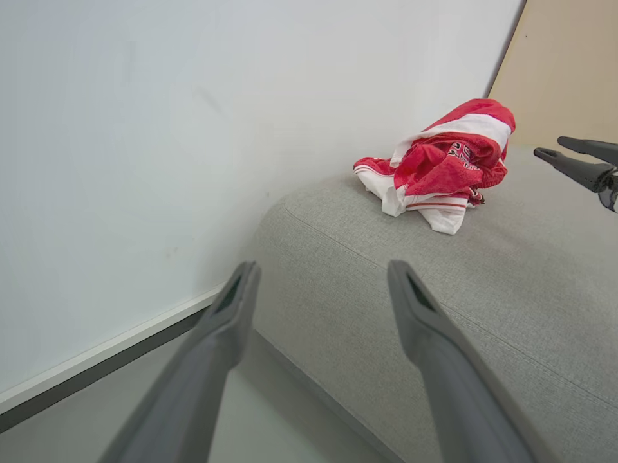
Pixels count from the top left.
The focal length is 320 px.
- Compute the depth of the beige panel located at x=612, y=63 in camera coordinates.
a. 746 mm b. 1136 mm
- b
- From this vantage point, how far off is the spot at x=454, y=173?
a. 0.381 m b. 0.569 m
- a
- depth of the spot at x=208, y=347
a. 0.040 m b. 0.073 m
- b
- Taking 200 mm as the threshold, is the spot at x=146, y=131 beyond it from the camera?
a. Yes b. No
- a
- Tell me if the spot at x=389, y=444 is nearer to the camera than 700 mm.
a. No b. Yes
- b
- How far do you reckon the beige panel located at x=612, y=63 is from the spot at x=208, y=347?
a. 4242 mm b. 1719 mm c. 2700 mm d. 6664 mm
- b
